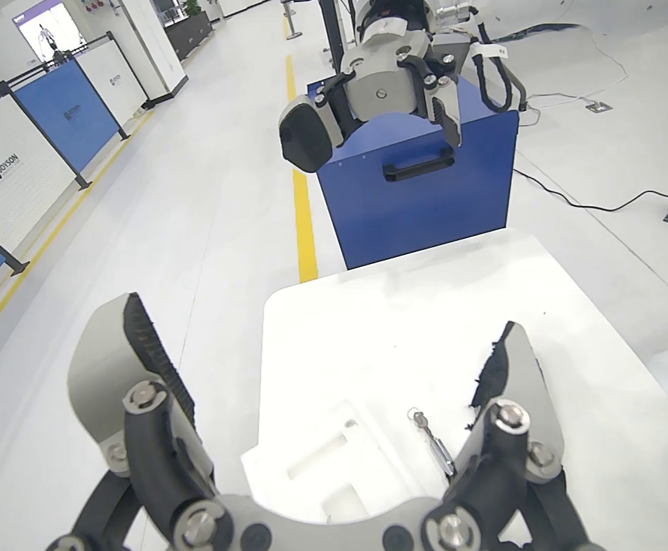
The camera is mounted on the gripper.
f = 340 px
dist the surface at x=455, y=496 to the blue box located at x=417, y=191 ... 732 mm
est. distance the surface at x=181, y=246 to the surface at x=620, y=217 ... 2468 mm
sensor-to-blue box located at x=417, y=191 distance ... 744 mm
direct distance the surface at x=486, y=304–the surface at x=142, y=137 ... 5232 mm
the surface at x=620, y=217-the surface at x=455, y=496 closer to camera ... the surface at x=455, y=496
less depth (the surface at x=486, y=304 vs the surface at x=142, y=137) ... the surface at x=486, y=304
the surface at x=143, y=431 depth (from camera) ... 74 mm
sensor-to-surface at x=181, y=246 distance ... 2286 mm
